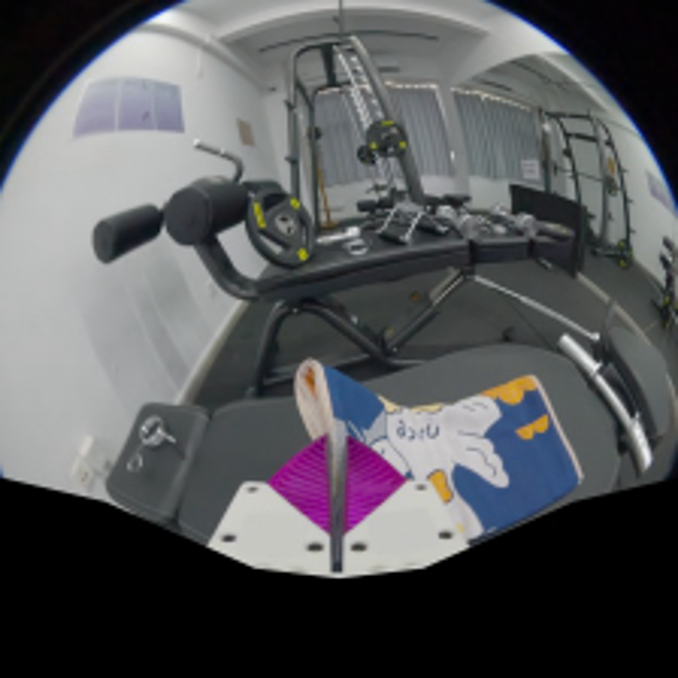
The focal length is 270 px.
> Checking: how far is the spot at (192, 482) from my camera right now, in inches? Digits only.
11.8
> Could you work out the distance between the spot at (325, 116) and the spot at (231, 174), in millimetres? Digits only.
2654
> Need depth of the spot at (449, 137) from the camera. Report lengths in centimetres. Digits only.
319.6
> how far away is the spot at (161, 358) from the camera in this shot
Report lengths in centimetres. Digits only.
104.9
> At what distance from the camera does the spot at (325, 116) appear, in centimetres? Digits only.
315.0
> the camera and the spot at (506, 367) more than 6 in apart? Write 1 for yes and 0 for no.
1
